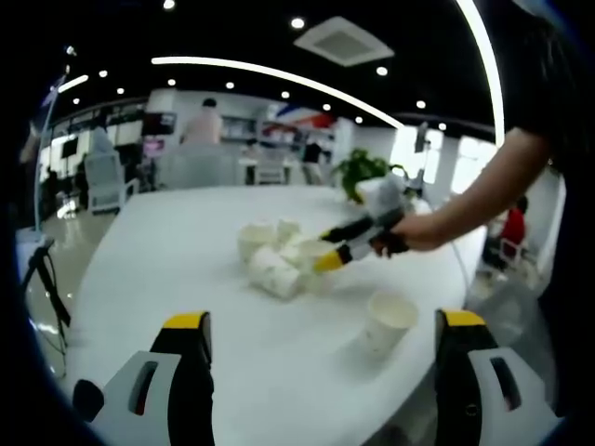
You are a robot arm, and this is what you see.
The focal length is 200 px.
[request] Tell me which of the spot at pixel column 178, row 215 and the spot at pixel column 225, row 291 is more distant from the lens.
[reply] The spot at pixel column 178, row 215 is further.
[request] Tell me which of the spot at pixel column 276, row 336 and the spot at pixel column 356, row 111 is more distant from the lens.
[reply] The spot at pixel column 356, row 111 is further.
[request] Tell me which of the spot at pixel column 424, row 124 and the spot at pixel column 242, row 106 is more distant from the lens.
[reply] The spot at pixel column 242, row 106 is further.
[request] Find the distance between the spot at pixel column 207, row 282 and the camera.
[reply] The camera is 322mm from the spot at pixel column 207, row 282.
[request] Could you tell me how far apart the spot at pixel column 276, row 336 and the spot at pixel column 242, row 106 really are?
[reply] About 5573mm.
